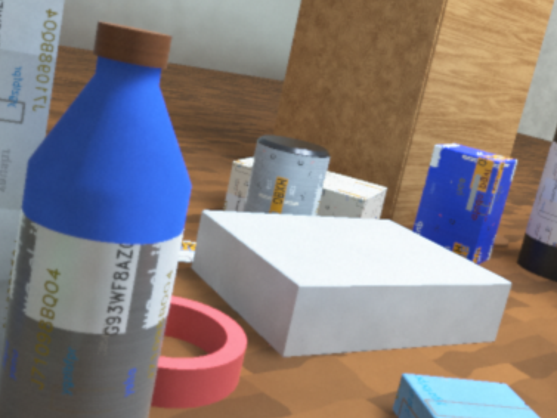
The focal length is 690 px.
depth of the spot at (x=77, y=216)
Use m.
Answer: 0.257
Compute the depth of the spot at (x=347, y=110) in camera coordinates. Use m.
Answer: 0.948
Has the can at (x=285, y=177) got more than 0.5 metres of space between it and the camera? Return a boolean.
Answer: true
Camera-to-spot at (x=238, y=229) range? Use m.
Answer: 0.550
